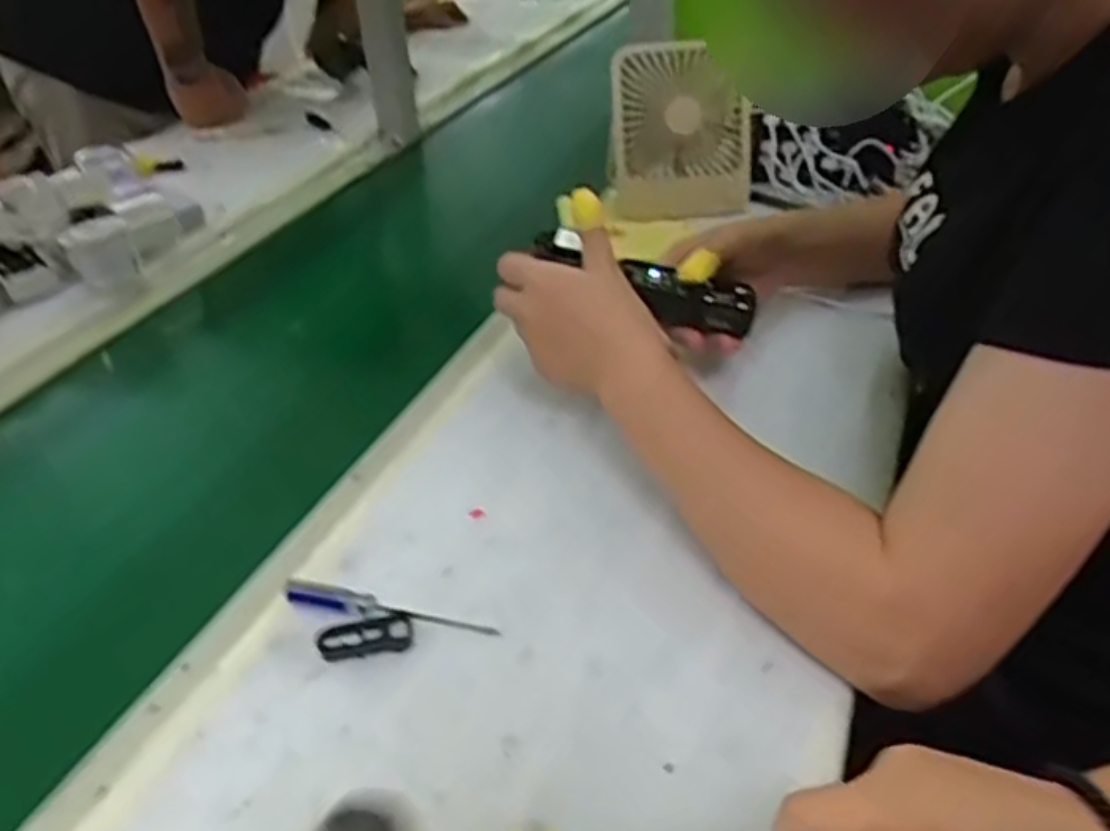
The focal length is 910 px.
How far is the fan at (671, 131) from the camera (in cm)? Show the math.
Edges: (679, 41), (679, 219)
Physical size ≈ 17.6 cm
Size in pixels = 219 − 41 = 178 px
Distance = focal length × physical size / size in pixels = 910 × 17.6 / 178 = 90.0 cm
